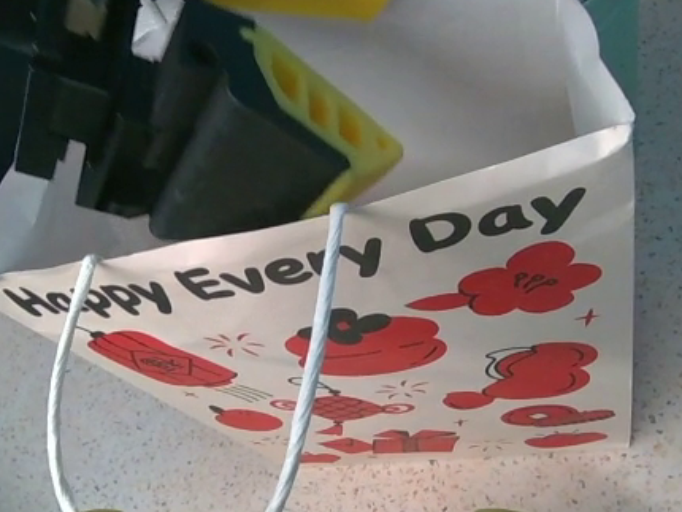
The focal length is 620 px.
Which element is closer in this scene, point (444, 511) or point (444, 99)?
point (444, 99)

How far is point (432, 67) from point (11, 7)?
0.171 m

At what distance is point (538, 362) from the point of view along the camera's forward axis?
238 mm

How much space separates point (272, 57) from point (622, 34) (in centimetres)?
25.3

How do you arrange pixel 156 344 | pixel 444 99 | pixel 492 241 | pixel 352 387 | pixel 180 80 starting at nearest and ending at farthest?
pixel 180 80, pixel 492 241, pixel 156 344, pixel 352 387, pixel 444 99

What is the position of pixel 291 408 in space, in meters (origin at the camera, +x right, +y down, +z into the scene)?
(-0.023, 0.071, 0.285)

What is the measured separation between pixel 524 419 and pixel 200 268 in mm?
196

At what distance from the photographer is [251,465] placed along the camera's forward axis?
0.421m

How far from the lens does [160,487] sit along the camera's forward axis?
17.28 inches

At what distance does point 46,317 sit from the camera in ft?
0.700

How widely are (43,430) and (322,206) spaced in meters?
0.464

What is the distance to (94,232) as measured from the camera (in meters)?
0.235

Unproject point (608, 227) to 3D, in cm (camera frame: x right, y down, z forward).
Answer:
(6.7, -0.7, 16.4)

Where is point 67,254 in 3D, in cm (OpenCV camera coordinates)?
(-10.4, -0.1, 22.8)

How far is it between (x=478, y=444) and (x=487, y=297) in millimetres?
175

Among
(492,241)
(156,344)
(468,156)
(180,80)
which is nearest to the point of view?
(180,80)

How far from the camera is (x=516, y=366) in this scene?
0.794 feet

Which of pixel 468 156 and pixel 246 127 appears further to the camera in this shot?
pixel 468 156

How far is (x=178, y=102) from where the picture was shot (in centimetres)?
13.4

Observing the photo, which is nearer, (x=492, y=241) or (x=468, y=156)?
(x=492, y=241)

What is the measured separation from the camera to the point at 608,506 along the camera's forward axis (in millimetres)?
332

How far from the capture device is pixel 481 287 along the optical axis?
0.622 ft

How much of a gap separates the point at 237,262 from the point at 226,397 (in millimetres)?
126
